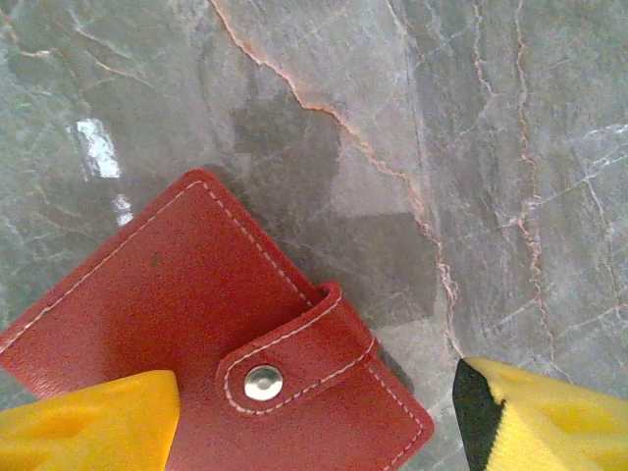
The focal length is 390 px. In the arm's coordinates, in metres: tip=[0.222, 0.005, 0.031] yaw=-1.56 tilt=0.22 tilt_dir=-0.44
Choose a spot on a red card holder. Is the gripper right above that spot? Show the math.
Red card holder: at (197, 325)
Going straight down, the gripper lands at: (312, 366)
Gap right in the picture ≈ -0.029 m
Gap up in the picture ≈ 0.010 m
Picture right, in the arm's axes = (cos(yaw), sin(yaw)) = (cos(-1.56), sin(-1.56)) = (0.011, -1.000)
Picture up, in the arm's axes = (-sin(yaw), cos(yaw)) = (1.000, 0.011)
Move = gap right × picture right + gap up × picture up = -0.029 × (0.011, -1.000) + 0.010 × (1.000, 0.011) = (0.010, 0.029) m
Target = tip + move = (0.222, 0.005) + (0.010, 0.029) = (0.232, 0.034) m
Distance to move = √(0.010² + 0.029²) = 0.031 m
Lined up (within 0.02 m)? 0.031 ≥ 0.02, so no
